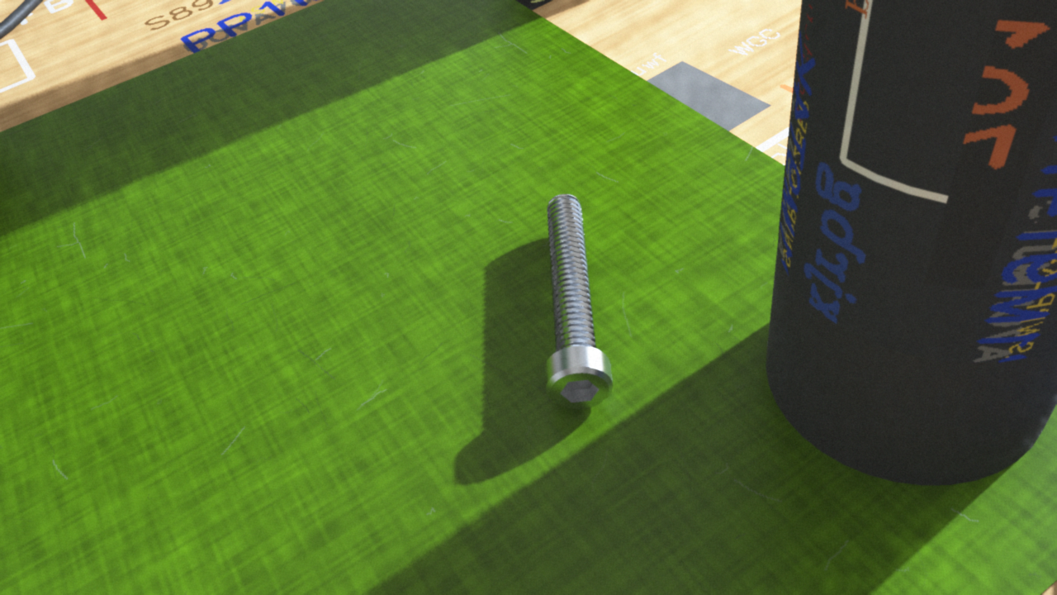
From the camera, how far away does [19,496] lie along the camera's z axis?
202 mm

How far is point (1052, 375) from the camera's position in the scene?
149 millimetres

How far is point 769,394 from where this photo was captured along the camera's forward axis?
7.56 inches

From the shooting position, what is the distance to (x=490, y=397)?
20.3 cm

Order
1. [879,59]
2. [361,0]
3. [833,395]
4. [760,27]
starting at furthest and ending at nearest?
[361,0] → [760,27] → [833,395] → [879,59]

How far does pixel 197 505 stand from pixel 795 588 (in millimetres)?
133

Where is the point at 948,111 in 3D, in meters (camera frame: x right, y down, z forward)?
(0.057, -0.025, 0.112)

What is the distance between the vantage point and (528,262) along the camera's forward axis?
0.768 ft

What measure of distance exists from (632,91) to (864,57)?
174mm

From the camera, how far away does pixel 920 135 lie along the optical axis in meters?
0.117

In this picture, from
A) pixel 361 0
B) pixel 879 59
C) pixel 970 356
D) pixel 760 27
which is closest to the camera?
pixel 879 59

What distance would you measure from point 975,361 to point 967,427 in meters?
0.020

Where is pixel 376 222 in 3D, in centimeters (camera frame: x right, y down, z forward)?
(-4.7, -2.3, 25.6)

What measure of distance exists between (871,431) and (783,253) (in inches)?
1.56

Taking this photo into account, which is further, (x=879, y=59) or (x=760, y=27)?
(x=760, y=27)

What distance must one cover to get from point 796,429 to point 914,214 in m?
0.072

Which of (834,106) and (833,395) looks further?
(833,395)

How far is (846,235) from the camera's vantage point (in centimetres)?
13.8

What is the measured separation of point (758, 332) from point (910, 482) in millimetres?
50

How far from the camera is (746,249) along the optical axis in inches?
8.87

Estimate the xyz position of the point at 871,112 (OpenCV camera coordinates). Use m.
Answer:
(0.050, -0.027, 0.121)

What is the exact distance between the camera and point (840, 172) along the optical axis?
13.2 centimetres
